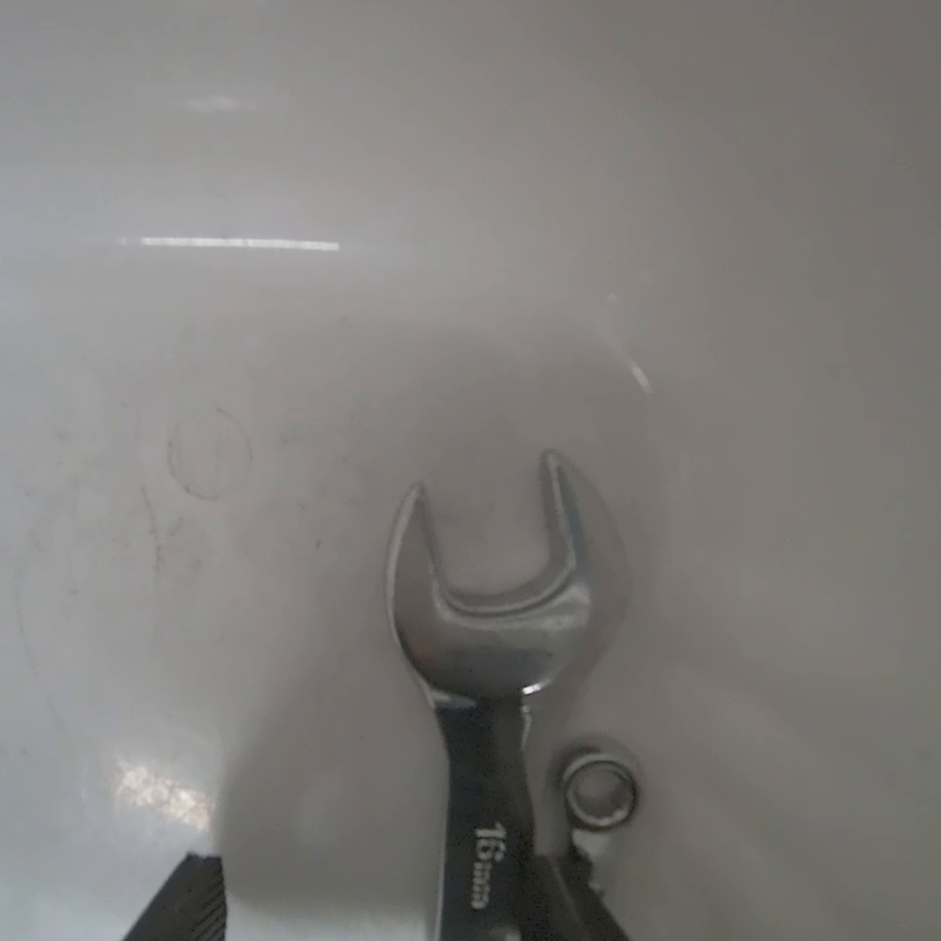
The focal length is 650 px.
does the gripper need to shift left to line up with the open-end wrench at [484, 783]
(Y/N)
N.
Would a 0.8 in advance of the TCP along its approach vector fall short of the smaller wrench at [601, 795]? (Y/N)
N.
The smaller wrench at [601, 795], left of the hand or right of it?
right
